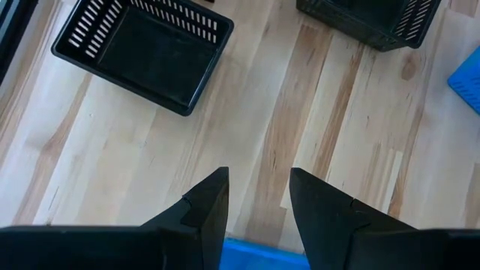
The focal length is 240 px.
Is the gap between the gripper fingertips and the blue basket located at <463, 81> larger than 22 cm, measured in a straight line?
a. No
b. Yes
b
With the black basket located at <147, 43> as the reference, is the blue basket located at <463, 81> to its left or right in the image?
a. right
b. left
a
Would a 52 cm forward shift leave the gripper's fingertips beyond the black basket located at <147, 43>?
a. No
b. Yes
b
